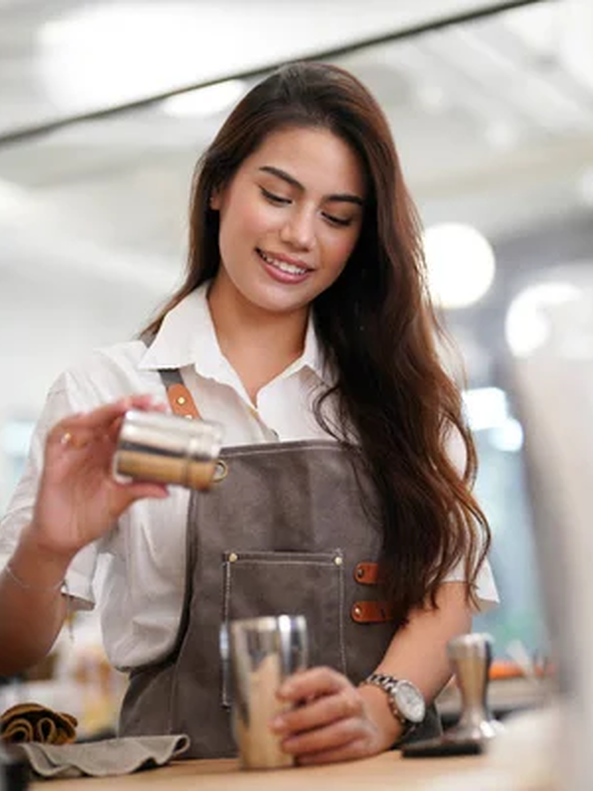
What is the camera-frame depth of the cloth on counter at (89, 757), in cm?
141.3
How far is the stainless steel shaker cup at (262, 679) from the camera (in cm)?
125.8
